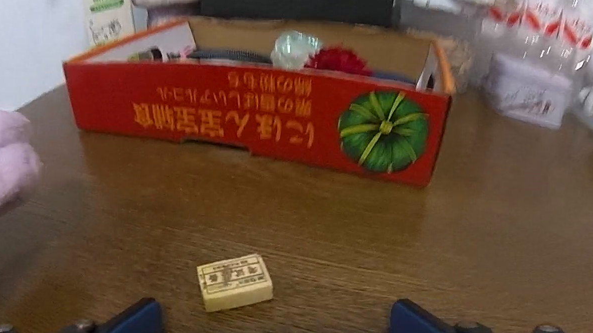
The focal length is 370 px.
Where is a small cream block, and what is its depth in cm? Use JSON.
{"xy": [235, 282], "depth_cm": 16.1}
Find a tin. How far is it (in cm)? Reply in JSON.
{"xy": [527, 92], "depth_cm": 35.3}
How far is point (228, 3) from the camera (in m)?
0.43
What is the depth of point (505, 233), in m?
0.21
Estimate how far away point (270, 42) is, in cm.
43.2
